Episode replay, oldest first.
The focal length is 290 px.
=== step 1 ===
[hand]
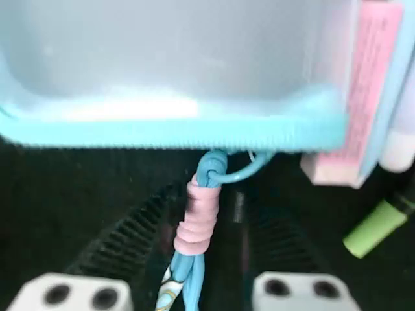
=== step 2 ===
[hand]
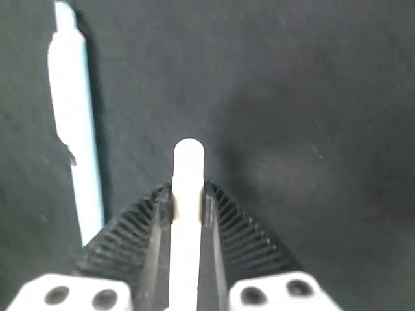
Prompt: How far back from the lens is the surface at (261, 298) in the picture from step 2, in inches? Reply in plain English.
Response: It's about 2.9in away.

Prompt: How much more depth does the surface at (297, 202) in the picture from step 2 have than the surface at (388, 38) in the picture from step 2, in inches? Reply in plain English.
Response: About 1.5in further away.

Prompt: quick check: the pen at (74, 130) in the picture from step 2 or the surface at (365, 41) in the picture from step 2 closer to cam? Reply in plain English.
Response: The surface at (365, 41) in the picture from step 2.

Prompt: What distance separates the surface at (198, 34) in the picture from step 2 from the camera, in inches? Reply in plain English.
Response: Somewhere near 4.8in.

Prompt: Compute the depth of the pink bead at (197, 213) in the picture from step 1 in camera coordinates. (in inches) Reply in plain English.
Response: Its depth is about 4.7in.

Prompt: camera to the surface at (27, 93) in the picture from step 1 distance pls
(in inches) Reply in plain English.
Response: Around 4.7in.

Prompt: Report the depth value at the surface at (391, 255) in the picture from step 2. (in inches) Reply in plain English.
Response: Somewhere near 6.6in.

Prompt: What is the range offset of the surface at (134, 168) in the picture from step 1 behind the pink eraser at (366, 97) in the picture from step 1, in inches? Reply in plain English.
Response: I'd say 1.2in.

